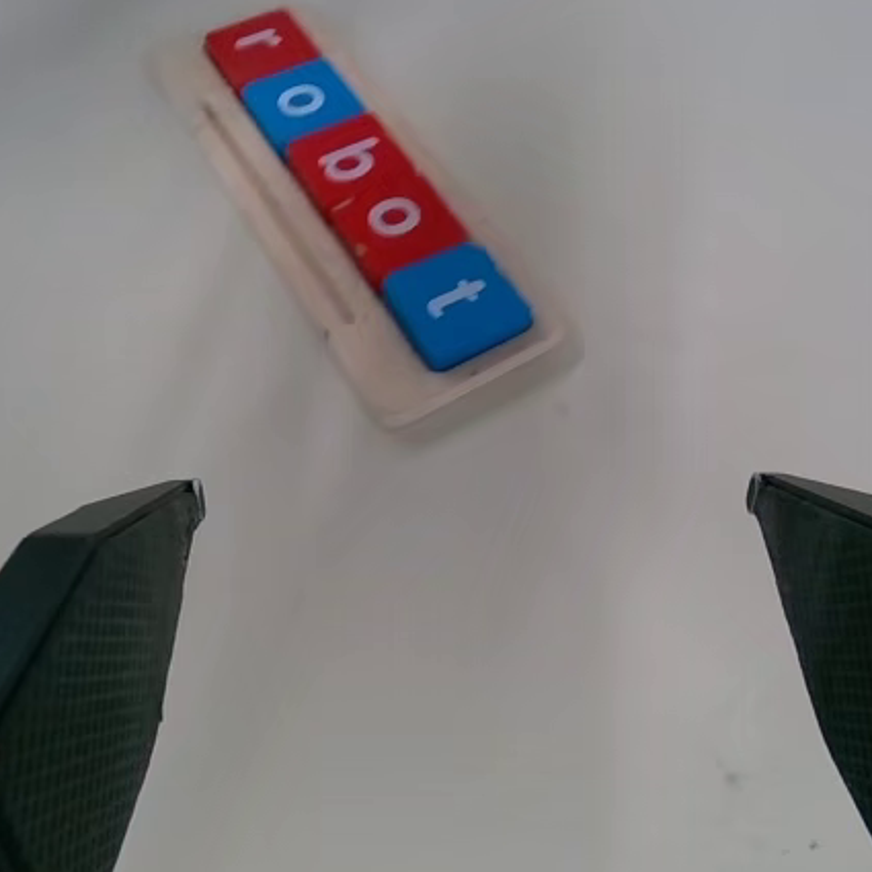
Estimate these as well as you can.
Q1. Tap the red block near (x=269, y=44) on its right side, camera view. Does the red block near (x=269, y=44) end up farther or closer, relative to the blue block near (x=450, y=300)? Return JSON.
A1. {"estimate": "farther"}

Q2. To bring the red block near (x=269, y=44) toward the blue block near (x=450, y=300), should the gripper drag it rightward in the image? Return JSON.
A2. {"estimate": "yes"}

